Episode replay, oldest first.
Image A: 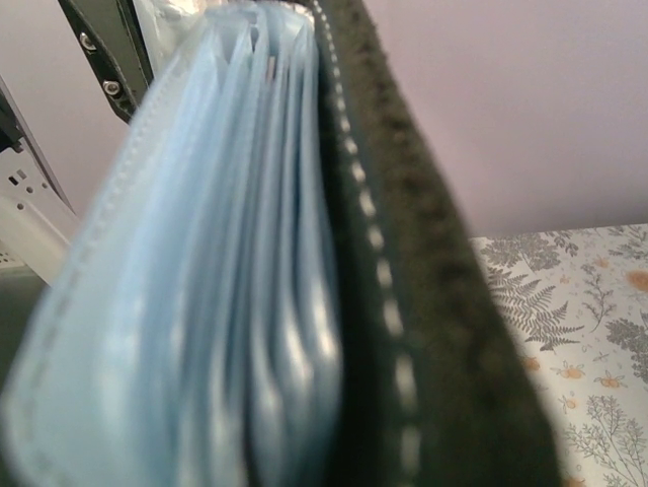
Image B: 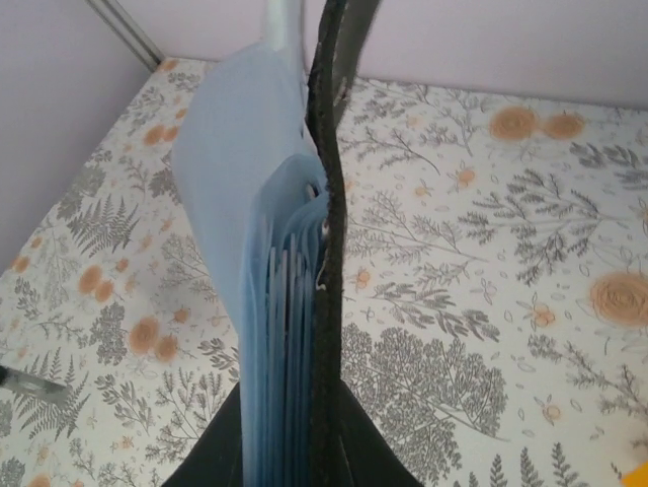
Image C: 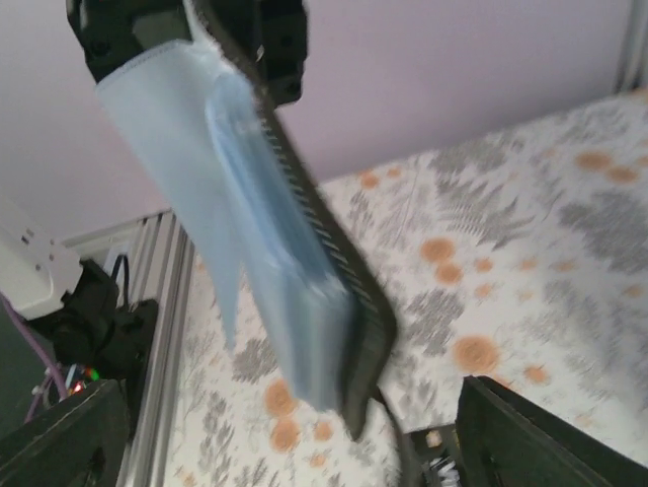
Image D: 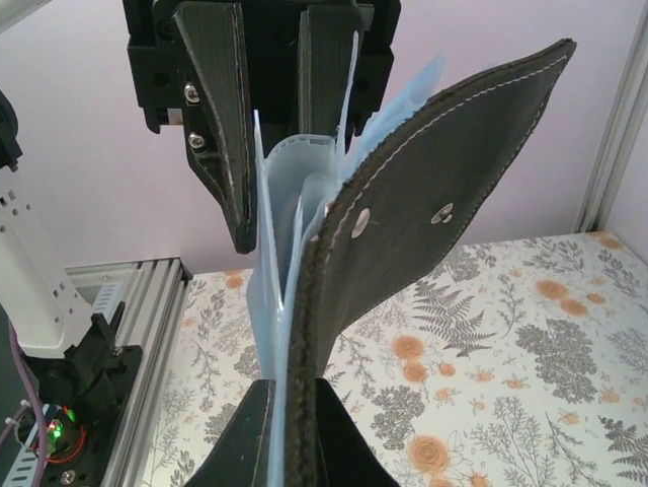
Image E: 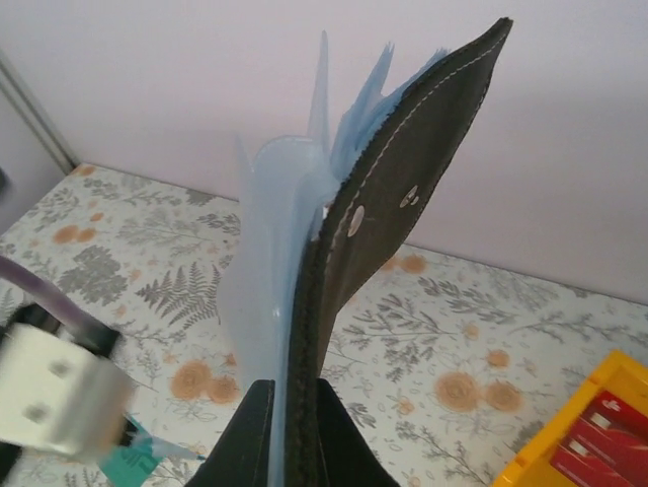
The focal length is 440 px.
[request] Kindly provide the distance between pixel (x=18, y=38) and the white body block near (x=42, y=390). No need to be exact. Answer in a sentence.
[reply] The distance separating pixel (x=18, y=38) and the white body block near (x=42, y=390) is roughly 25 inches.
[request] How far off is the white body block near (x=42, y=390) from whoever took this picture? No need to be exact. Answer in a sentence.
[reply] From where the picture was taken, the white body block near (x=42, y=390) is about 7 inches away.
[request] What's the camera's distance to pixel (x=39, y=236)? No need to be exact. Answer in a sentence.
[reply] From the lens, pixel (x=39, y=236) is about 26 inches away.
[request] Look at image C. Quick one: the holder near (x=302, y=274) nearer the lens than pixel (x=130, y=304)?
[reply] yep
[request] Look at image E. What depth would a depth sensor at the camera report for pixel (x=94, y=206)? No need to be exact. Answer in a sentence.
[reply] The camera is separated from pixel (x=94, y=206) by 27 inches.
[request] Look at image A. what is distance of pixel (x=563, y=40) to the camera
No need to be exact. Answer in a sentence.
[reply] The image puts pixel (x=563, y=40) at a depth of 23 inches.
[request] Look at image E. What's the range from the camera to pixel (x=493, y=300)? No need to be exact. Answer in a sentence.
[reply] Pixel (x=493, y=300) sits 19 inches from the camera.
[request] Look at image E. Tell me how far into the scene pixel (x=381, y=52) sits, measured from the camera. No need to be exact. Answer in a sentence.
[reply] Along the camera's viewing axis, pixel (x=381, y=52) is 15 inches out.
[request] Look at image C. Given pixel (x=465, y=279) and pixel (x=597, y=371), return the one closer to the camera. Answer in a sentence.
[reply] Between pixel (x=465, y=279) and pixel (x=597, y=371), the one closer to the camera is pixel (x=597, y=371).
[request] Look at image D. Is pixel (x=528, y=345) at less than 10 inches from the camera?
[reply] nope
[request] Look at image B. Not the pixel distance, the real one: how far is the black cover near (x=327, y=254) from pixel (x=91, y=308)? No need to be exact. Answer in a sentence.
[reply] The actual distance between the black cover near (x=327, y=254) and pixel (x=91, y=308) is close to 22 inches.
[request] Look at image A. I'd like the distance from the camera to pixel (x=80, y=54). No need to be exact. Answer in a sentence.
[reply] The image puts pixel (x=80, y=54) at a depth of 23 inches.
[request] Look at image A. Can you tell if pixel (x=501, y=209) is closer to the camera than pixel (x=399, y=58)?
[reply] nope
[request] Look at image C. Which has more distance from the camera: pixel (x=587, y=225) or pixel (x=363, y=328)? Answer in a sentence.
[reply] Between pixel (x=363, y=328) and pixel (x=587, y=225), the more distant from the lens is pixel (x=587, y=225).
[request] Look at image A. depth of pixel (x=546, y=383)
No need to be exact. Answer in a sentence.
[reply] The distance between the lens and pixel (x=546, y=383) is 20 inches.
